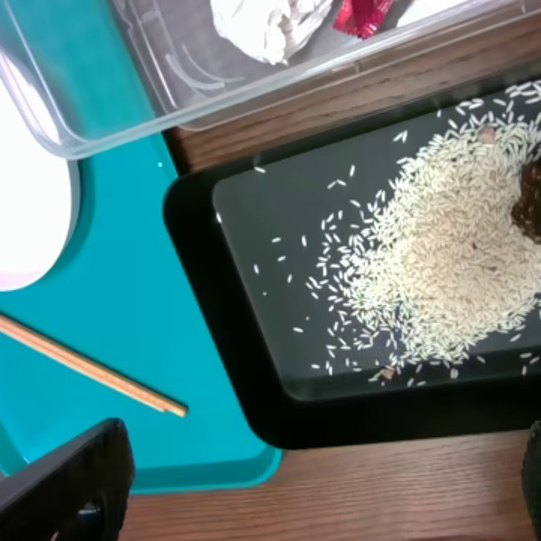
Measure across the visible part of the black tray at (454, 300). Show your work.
True span ≈ 19.5 cm
Endpoints: (436, 96), (466, 431)
Span in the image = √((466 - 436)² + (431 - 96)²) = 336 px
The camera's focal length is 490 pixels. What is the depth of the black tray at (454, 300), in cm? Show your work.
Distance = focal length · true span / span in the image = 490 · 19.5 / 336 = 28.4 cm
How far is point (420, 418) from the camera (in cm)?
31.0
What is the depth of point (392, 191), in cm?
28.1
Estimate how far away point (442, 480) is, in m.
0.344
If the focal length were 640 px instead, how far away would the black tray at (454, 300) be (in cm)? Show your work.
Distance = focal length · true span / span in the image = 640 · 19.5 / 336 = 37.1 cm
